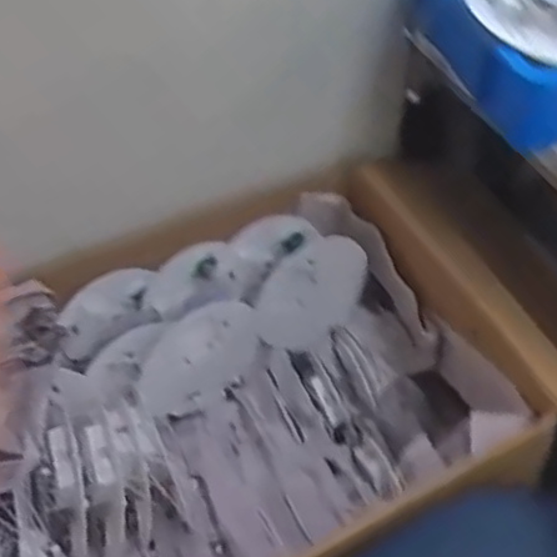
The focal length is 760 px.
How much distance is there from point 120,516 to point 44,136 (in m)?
0.358

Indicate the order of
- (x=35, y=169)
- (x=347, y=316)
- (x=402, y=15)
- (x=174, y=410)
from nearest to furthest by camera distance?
(x=35, y=169)
(x=402, y=15)
(x=174, y=410)
(x=347, y=316)

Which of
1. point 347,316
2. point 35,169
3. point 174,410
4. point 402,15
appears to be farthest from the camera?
point 347,316

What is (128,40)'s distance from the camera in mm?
411

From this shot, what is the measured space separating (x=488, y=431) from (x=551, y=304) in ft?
0.876

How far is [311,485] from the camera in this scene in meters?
0.820

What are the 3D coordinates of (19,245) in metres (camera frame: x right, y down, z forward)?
(-0.249, -0.032, 0.733)

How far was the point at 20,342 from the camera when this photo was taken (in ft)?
2.475

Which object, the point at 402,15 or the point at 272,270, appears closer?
the point at 402,15

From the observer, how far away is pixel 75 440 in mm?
707

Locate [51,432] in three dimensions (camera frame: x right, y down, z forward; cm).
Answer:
(-20.7, 14.1, 70.5)

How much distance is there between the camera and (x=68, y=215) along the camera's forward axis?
2.423ft

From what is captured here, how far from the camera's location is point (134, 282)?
837mm

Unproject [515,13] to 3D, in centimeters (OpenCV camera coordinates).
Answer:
(19.4, -21.7, 60.8)

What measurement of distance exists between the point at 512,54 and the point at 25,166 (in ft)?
1.353

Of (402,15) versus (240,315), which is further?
(240,315)

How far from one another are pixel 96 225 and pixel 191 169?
0.114m

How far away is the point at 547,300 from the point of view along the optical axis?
881mm

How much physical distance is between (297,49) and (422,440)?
0.418 metres

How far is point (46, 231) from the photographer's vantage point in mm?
745

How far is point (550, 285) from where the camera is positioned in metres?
0.869

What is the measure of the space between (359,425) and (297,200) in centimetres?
26.5
